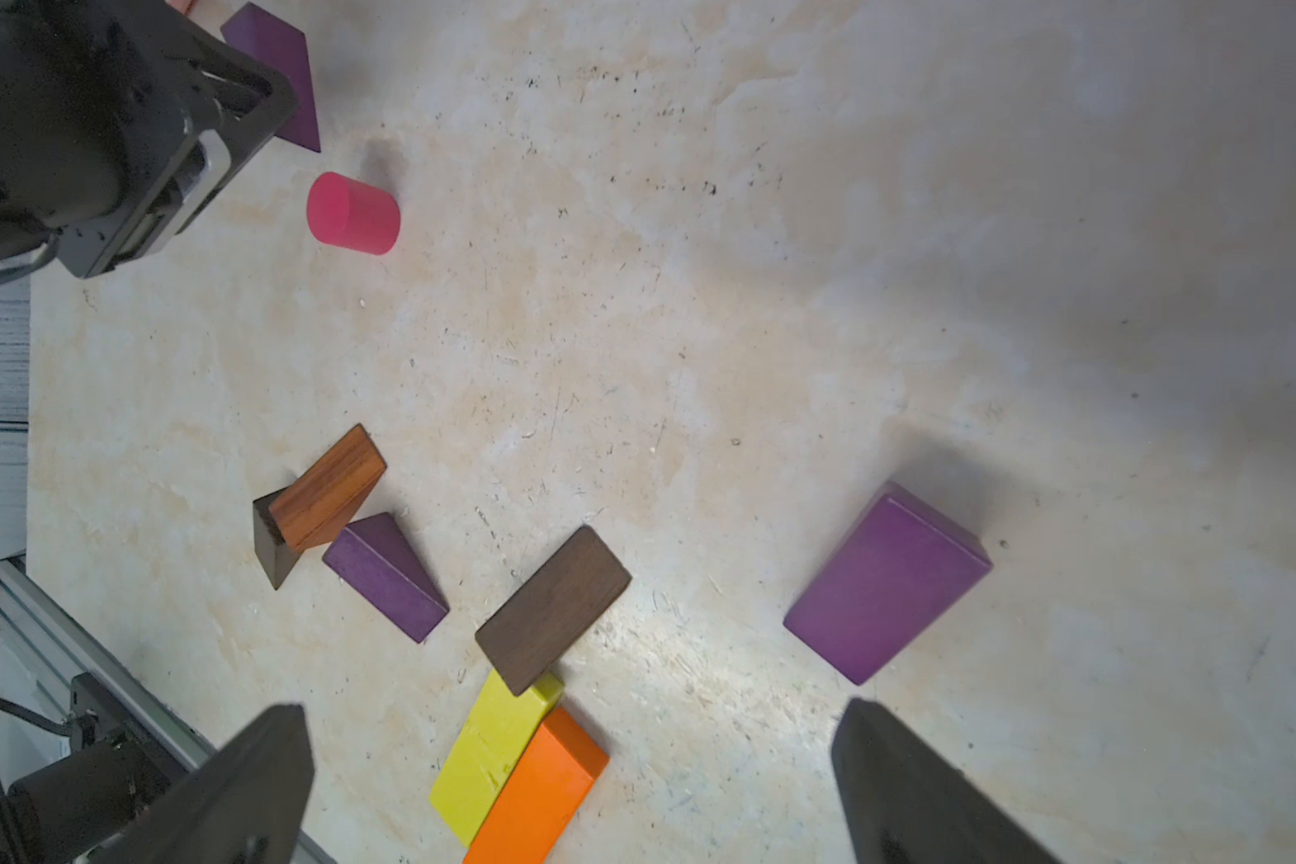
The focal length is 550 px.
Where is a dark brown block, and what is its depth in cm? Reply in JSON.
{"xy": [557, 604], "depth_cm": 22.4}
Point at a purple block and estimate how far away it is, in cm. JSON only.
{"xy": [904, 566], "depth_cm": 15.6}
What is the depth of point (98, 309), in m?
0.444
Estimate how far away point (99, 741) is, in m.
0.419
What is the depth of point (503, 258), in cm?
24.4
